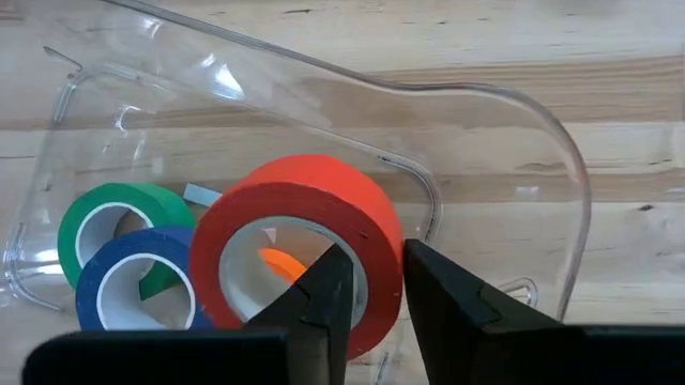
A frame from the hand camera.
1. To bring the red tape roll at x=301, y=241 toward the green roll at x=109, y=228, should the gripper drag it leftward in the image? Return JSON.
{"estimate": "yes"}
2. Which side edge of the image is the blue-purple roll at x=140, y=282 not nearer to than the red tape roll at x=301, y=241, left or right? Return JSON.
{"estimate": "right"}
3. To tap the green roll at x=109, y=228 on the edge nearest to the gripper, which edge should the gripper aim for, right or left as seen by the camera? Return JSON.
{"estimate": "right"}
